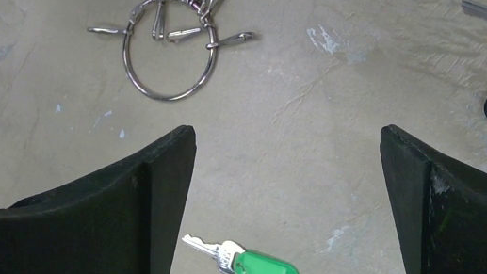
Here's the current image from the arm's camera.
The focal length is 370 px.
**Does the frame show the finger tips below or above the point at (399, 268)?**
above

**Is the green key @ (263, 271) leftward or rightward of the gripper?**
left

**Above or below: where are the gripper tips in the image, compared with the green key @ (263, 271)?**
above

